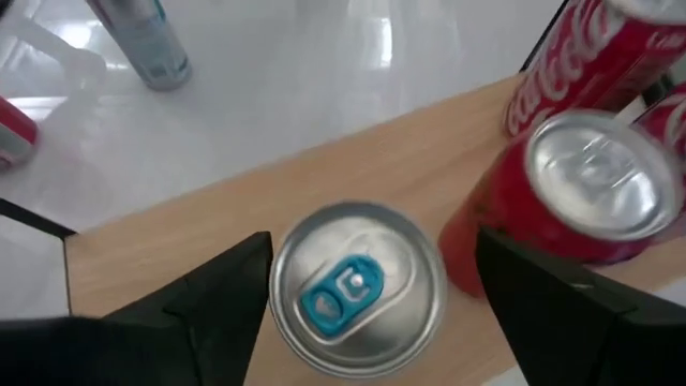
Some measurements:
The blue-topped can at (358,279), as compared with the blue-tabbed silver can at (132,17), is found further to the right in the image.
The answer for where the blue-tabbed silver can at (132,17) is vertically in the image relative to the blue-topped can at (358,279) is up.
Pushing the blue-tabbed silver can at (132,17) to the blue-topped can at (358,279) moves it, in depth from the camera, closer
